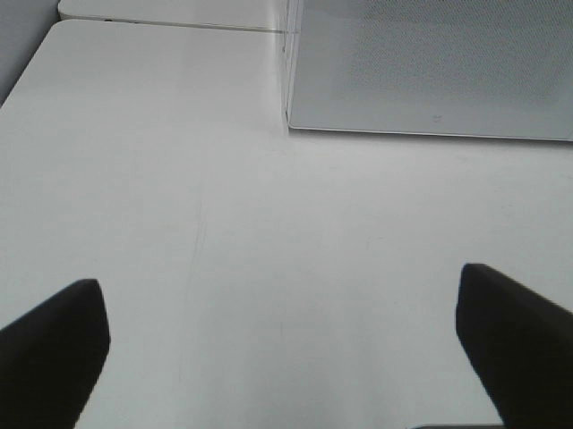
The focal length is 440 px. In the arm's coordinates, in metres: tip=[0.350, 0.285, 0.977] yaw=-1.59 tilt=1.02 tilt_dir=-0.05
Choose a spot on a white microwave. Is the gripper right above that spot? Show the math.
White microwave: at (430, 67)
Spot straight below the gripper: below the image
Offset right in the image ≈ 0.165 m
Offset up in the image ≈ 0.344 m
Image right, in the arm's axes = (cos(yaw), sin(yaw)) = (cos(-1.59), sin(-1.59)) = (-0.019, -1.000)
Image up, in the arm's axes = (-sin(yaw), cos(yaw)) = (1.000, -0.019)
Move = offset right × image right + offset up × image up = 0.165 × (-0.019, -1.000) + 0.344 × (1.000, -0.019) = (0.341, -0.172) m
Target = tip + move = (0.350, 0.285) + (0.341, -0.172) = (0.691, 0.113) m
Length of the move = √(0.341² + (-0.172)²) = 0.382 m
Lined up (within 0.02 m)? 0.382 ≥ 0.02, so no
